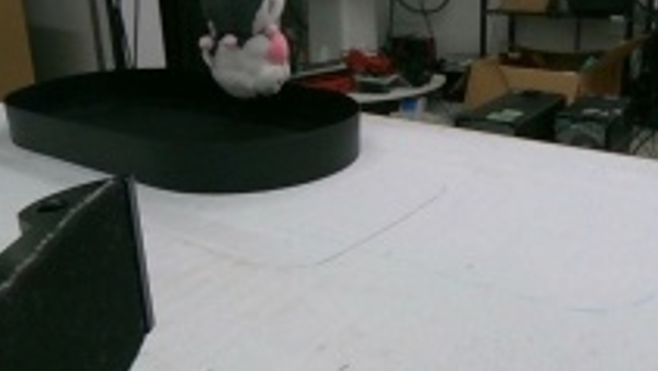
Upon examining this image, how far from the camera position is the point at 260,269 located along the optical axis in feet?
0.992

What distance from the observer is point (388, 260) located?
0.304m

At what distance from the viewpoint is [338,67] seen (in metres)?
3.063

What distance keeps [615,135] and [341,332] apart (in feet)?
5.460

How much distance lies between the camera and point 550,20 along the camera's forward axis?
3148 mm

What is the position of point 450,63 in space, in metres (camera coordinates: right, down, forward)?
(0.614, -0.611, 3.350)

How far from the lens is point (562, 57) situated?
2768 mm

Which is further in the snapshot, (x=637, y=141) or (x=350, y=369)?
(x=637, y=141)

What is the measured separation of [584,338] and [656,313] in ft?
0.115

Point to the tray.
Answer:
[188,132]

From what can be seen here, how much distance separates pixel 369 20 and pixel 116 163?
9.571ft

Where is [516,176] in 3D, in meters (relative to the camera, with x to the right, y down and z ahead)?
(0.113, -0.006, 0.398)

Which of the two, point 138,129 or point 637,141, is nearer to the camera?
point 138,129

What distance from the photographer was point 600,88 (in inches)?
101.33

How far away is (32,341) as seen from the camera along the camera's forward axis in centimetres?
7.1

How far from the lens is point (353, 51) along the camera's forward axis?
10.073 feet

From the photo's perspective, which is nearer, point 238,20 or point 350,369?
point 350,369

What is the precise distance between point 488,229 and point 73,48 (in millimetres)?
2178
